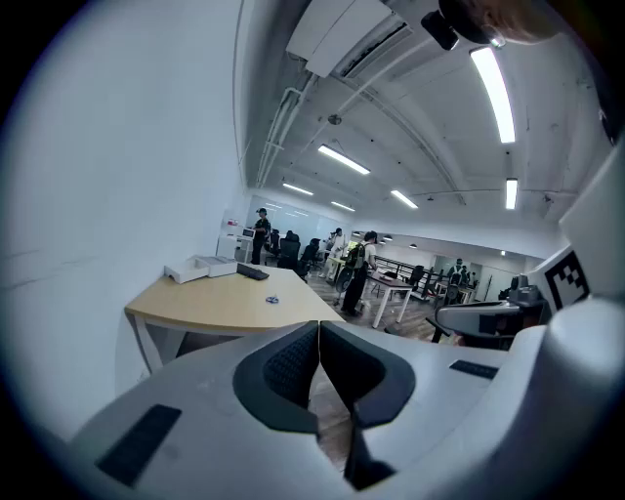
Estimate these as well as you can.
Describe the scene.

A wide fisheye view shows a gripper with dark jaws in front of a light wooden table in a large office or workshop. Several people stand further back among desks and black chairs. The walls are pale, and long lights hang from a white ceiling with exposed pipes.

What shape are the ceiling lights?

They are long, narrow rectangles.

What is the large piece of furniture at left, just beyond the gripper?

A light wooden table

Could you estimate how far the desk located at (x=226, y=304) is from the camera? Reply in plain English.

The scene depth at the desk located at (x=226, y=304) is 0.61 m.

